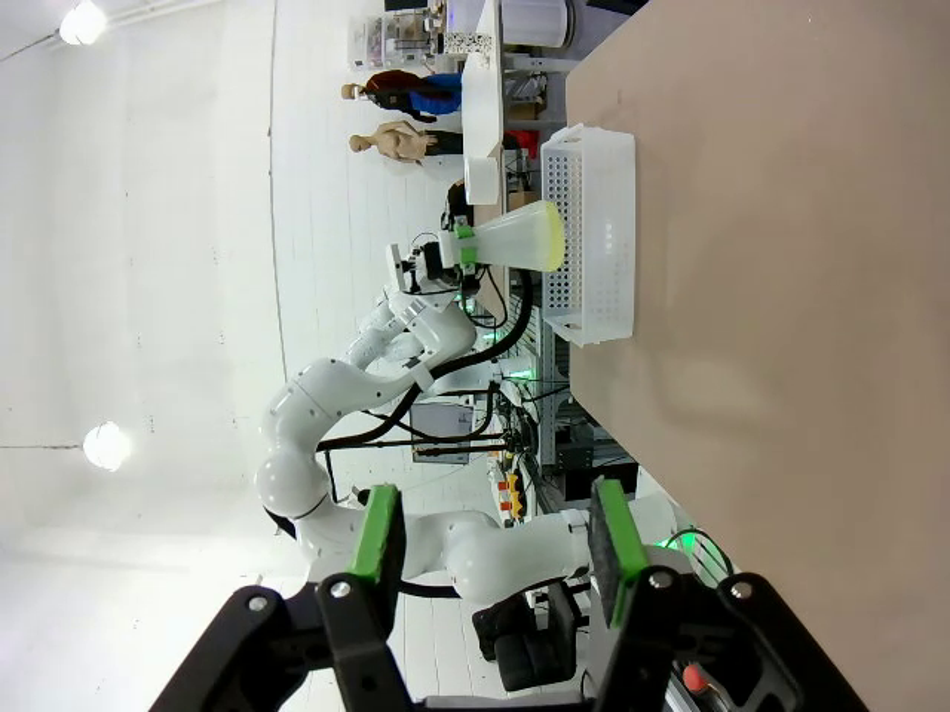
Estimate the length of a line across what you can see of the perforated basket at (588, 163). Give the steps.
True span: about 27.2 cm
Opposite edges: (588, 128), (588, 343)
Span in the image = 343 - 128 = 215 px
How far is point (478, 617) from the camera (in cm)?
309.1
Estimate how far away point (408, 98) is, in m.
3.437
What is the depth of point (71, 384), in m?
3.812
